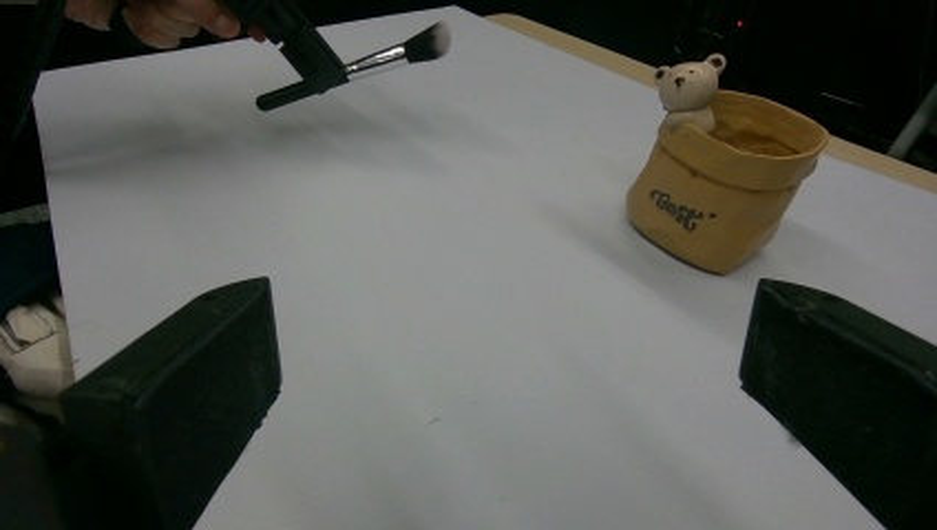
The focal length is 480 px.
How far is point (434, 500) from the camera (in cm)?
17.5
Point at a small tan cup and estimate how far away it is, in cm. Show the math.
Position in the image: (710, 193)
Endpoints: (681, 257), (763, 100)
Span in pixels = √((763 − 681)² + (257 − 100)²) = 177 px
Real span ≈ 9.7 cm
Depth = focal length × real span ÷ span in pixels = 480 × 9.7 ÷ 177 = 26.3 cm
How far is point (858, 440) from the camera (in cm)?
6.8
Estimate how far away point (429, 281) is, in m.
0.264
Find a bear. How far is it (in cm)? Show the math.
Position in the image: (688, 82)
Endpoints: (659, 92), (714, 92)
Span in pixels = 714 − 659 = 55 px
Real span ≈ 2.6 cm
Depth = focal length × real span ÷ span in pixels = 480 × 2.6 ÷ 55 = 22.7 cm
